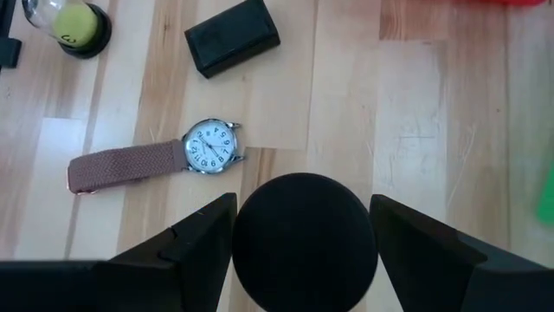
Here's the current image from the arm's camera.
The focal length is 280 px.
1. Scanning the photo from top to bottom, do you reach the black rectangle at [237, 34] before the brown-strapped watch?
yes
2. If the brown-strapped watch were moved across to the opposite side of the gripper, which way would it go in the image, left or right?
right
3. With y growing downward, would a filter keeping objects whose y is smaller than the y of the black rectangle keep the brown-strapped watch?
no
